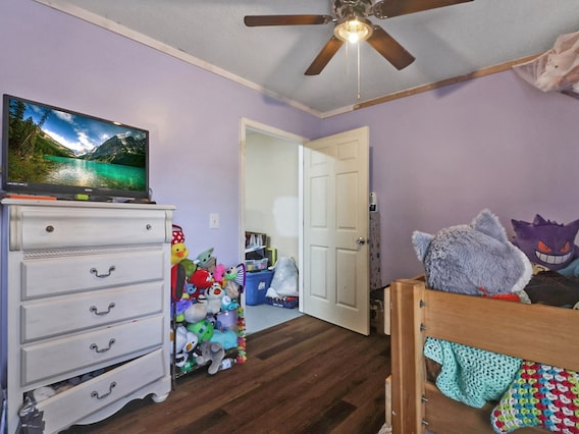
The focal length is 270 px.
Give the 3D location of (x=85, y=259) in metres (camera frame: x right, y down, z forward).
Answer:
(-1.03, 0.21, 1.42)

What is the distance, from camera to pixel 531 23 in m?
1.69

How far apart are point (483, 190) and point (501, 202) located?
16 cm

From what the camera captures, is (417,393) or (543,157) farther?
(543,157)

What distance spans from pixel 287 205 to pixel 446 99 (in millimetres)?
2219

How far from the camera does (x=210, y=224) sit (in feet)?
7.61

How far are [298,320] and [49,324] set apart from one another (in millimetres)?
2196

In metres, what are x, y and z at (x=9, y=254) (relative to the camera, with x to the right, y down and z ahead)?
(-1.19, 0.16, 1.21)

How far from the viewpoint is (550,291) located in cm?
100

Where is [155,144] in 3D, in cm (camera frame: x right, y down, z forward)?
(-97, -53, 203)

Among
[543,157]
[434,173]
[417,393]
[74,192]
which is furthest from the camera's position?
[434,173]

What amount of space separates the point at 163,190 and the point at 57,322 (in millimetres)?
1021

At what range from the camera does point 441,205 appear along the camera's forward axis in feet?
8.03

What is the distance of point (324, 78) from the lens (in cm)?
249

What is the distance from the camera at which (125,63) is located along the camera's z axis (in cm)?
190

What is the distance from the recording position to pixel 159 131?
2.05 m

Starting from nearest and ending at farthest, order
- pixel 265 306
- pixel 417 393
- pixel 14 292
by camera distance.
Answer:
1. pixel 417 393
2. pixel 14 292
3. pixel 265 306

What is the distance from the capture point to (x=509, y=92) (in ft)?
6.93

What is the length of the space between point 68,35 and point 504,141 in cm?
316

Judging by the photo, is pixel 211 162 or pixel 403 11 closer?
pixel 403 11

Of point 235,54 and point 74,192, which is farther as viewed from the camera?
point 235,54

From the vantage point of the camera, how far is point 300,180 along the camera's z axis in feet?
10.8

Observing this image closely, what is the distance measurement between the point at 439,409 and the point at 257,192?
3639 millimetres
